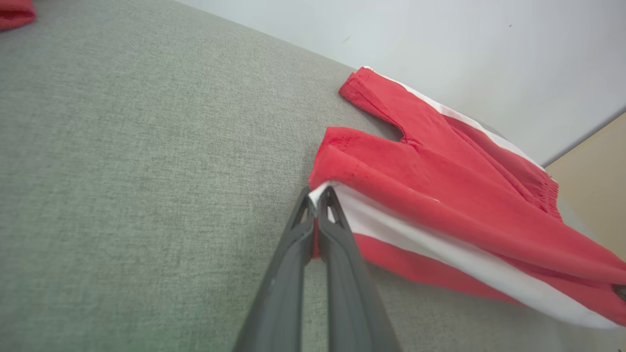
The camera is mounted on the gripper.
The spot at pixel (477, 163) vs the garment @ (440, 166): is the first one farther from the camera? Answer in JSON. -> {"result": true}
